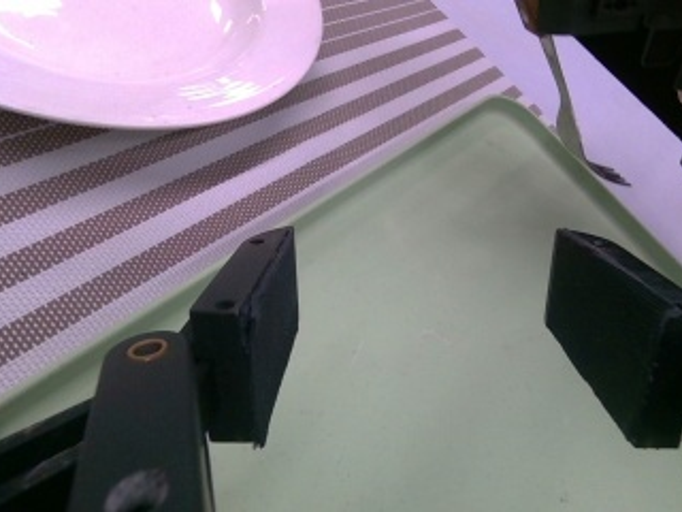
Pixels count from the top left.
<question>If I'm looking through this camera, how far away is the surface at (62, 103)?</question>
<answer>6.7 inches</answer>
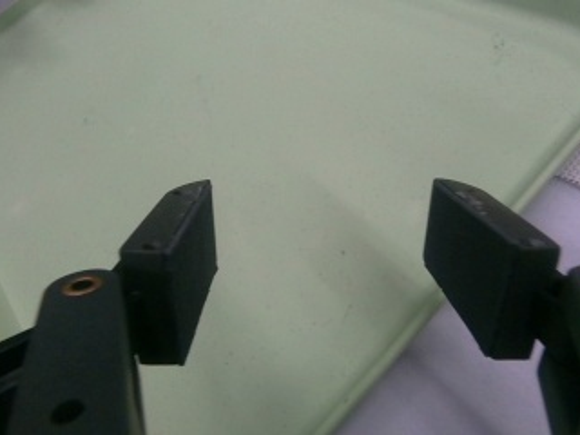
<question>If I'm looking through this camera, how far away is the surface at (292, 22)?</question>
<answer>8.6 inches</answer>
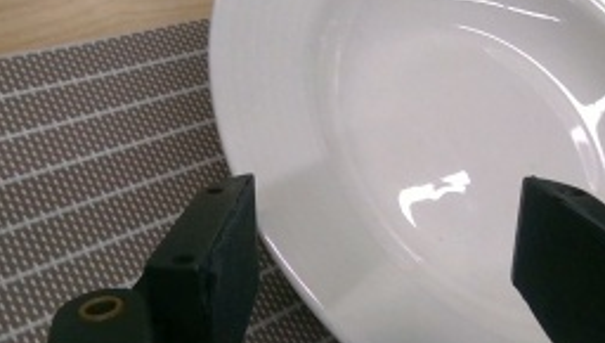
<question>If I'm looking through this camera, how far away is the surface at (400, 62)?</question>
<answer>7.6 inches</answer>
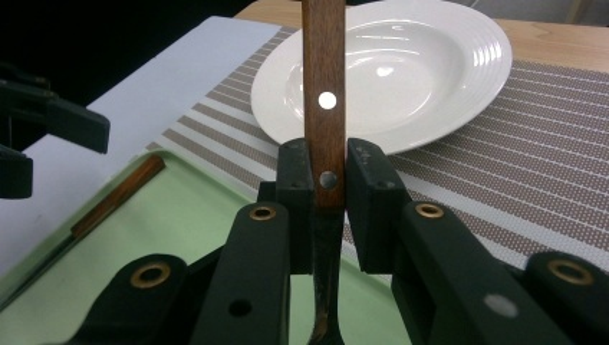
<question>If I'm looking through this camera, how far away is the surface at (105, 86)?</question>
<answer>19.8 inches</answer>
